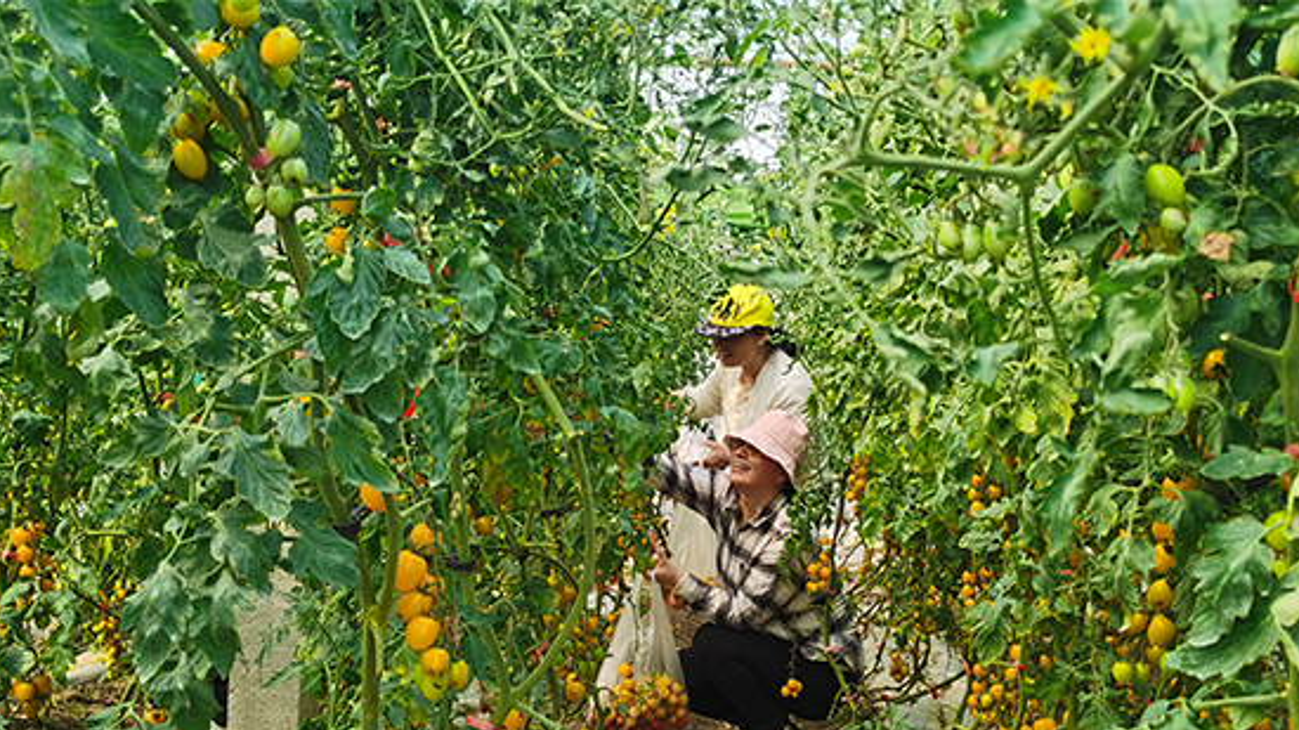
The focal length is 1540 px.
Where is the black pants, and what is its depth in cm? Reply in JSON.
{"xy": [754, 679], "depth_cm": 417.4}
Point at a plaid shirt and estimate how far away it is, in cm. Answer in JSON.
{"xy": [754, 570], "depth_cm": 415.9}
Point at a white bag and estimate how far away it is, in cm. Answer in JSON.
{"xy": [643, 669], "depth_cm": 414.6}
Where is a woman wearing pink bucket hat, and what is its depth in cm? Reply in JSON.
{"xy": [756, 601], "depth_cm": 416.3}
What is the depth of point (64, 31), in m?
1.752
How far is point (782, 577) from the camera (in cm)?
412.4
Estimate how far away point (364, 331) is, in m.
1.997
